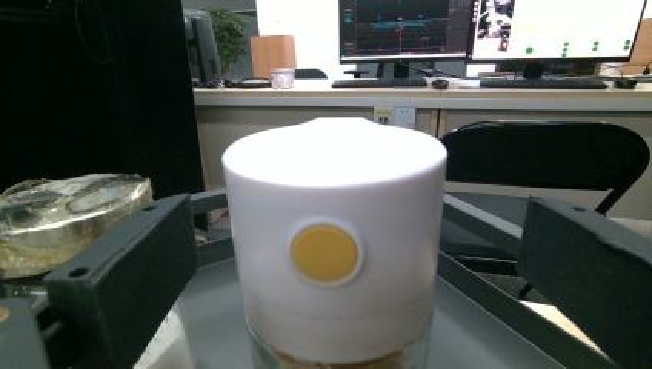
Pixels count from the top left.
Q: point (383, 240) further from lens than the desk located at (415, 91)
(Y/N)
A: N
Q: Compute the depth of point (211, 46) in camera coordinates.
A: 1.87 meters
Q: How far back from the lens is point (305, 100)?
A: 1.51 meters
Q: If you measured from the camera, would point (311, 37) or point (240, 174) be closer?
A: Point (240, 174)
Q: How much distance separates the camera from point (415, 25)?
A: 1.55 meters
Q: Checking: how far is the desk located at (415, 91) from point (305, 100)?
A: 0.48 meters
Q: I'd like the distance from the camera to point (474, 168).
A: 0.81 meters
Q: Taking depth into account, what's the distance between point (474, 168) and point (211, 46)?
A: 1.63 meters
